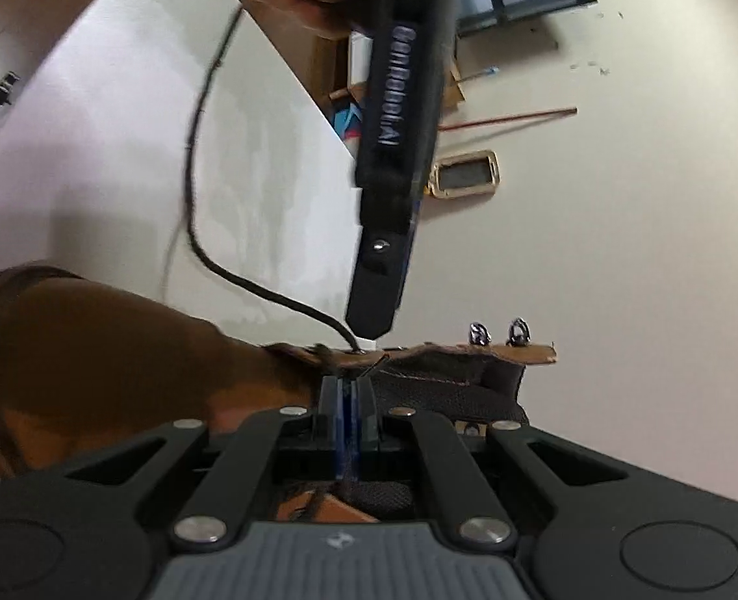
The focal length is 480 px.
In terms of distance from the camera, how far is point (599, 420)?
1.488 metres

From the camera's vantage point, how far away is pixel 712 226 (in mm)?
1474

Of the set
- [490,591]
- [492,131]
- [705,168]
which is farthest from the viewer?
[492,131]

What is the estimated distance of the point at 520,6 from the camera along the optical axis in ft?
6.932

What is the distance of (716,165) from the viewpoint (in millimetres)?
1519

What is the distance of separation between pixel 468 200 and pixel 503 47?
3.039 ft

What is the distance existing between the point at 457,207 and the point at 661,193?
2.873 feet

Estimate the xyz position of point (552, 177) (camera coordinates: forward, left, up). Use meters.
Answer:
(1.868, -0.765, 0.501)

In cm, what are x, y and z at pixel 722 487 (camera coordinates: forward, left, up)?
(118.9, -116.1, -61.9)

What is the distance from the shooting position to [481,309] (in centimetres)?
184.7

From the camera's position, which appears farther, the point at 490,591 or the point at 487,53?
the point at 487,53

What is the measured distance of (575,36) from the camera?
203.1 centimetres

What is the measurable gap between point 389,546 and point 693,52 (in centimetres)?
253.3

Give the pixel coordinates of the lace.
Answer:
(190, 202)

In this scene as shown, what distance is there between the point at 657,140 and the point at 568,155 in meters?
0.406

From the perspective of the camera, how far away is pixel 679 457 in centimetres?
130.4

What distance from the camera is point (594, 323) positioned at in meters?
1.608

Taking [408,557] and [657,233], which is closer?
[408,557]
